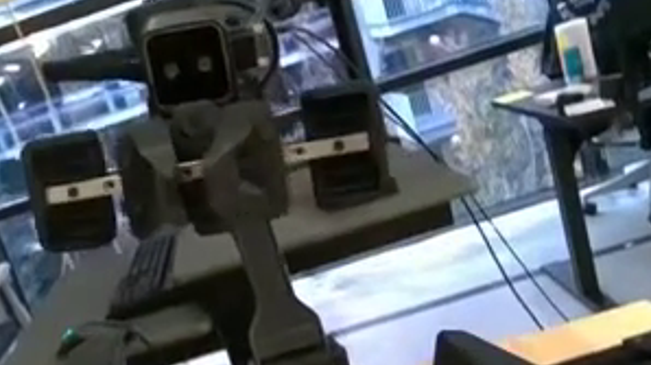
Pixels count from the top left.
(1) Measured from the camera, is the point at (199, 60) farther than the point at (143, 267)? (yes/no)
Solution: no
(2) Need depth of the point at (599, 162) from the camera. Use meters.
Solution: 3.62
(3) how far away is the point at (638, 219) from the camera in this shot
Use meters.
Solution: 3.30
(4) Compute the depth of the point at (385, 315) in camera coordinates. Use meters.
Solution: 3.07
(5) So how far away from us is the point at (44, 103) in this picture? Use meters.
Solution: 3.39
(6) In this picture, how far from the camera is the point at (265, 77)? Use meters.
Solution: 0.41
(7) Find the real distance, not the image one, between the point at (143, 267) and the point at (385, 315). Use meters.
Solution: 1.96
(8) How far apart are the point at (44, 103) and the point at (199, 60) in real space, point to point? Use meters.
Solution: 3.28
